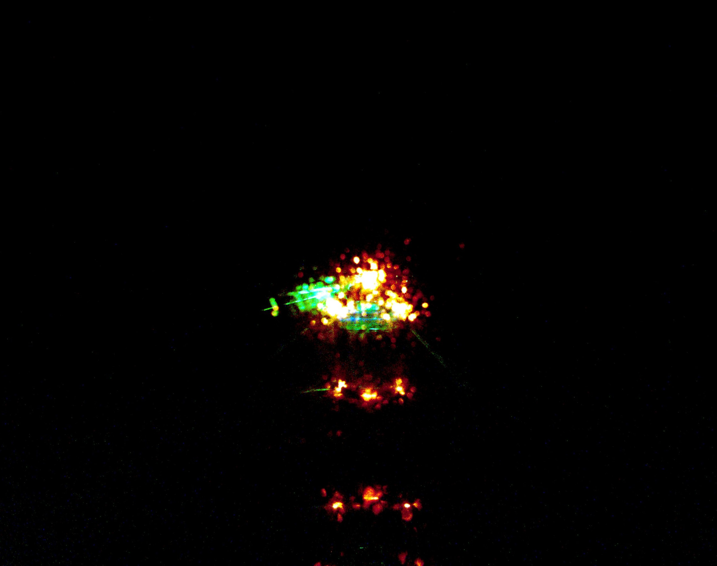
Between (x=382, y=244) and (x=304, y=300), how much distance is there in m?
20.7

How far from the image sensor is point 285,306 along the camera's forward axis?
65.1 ft

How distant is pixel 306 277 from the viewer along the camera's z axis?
1187 inches

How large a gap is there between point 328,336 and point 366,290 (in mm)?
2199

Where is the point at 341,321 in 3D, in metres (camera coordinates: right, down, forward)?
(-0.53, 0.96, 6.48)

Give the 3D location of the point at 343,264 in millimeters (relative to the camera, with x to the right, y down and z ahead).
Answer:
(-501, -401, 6549)

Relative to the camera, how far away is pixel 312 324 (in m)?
10.0

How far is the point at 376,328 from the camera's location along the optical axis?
648cm

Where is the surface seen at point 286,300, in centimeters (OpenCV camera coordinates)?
(-589, 143, 2040)

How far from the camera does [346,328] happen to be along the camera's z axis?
652cm

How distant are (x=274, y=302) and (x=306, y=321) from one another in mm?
9729

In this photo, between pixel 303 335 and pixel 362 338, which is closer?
pixel 362 338

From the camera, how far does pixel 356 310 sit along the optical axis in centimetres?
652

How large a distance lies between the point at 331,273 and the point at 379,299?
1321 millimetres

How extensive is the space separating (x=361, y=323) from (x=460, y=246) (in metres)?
21.9

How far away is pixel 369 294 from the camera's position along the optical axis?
21.4 feet

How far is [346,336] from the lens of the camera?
666cm

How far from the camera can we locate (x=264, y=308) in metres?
15.4

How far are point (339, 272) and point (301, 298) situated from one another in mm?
18602

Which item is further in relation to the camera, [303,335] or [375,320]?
[303,335]
